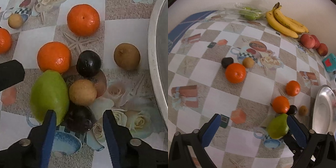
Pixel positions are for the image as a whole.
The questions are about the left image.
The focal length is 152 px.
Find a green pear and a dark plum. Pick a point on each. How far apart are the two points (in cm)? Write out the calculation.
Green pear: pixel (50, 95), depth ≈ 12.7 cm
Dark plum: pixel (78, 119), depth ≈ 12.9 cm
Difference across the image ≈ 3.2 cm
Depth difference = 12.9 - 12.7 = 0.2 cm
Total distance = √(difference across the image² + depth difference²) = √(3.2² + 0.2²) = 3.2 cm
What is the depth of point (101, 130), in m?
0.139
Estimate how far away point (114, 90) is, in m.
0.146
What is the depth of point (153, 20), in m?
0.117
